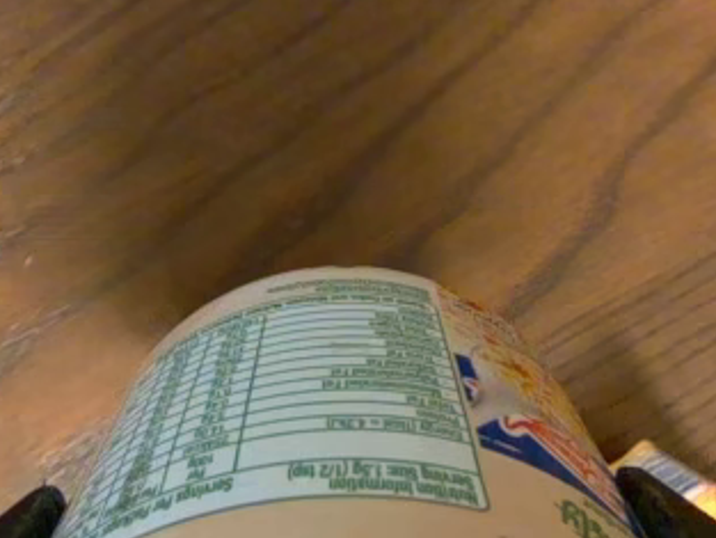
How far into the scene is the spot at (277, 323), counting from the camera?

0.086 m.

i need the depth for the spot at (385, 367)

0.077 m.

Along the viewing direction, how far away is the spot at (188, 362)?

0.088 m.

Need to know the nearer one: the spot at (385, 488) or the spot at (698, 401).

The spot at (385, 488).

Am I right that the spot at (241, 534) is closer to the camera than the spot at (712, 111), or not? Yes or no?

Yes.

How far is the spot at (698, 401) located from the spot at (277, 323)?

0.111 m.

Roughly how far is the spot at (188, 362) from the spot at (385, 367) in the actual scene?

0.025 m.

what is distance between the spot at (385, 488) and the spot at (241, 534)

0.012 m.

